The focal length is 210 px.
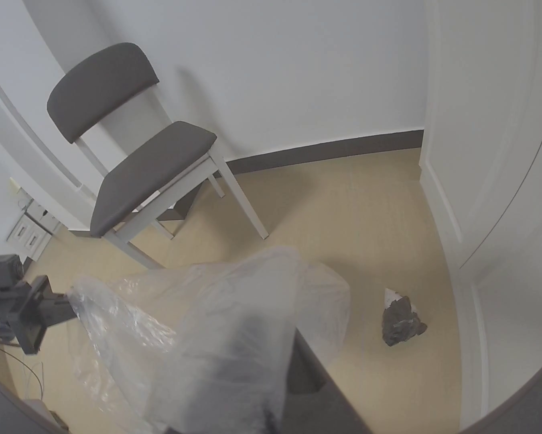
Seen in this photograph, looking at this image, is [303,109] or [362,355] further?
[303,109]

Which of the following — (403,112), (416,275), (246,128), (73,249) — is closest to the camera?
(416,275)

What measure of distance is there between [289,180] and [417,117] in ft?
2.00

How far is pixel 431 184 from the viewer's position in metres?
0.54

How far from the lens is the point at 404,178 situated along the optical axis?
72.1cm

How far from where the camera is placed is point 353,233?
2.190ft

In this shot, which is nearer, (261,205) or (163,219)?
(261,205)

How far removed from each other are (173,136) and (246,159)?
48.0cm

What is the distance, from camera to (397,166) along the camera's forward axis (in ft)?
2.51

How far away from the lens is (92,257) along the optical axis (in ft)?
3.63

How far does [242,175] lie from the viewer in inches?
42.23

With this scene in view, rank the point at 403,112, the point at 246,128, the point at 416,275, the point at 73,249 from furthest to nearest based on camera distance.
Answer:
the point at 73,249, the point at 246,128, the point at 403,112, the point at 416,275

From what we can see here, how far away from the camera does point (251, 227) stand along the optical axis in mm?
834

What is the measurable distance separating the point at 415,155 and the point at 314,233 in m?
0.57

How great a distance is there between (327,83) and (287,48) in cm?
19.0

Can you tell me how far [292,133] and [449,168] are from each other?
2.019 ft

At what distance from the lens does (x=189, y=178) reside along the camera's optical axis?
0.48m

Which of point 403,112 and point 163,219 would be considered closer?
point 403,112

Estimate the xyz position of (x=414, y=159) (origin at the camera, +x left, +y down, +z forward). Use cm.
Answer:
(-60.8, -23.4, 75.4)

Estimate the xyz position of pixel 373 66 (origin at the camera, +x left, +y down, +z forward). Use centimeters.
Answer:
(-36.2, -51.5, 57.1)

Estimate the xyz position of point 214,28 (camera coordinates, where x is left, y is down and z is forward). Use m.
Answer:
(0.192, -0.650, 0.537)

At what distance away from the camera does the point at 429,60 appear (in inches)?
14.20

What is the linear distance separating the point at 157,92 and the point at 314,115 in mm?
611
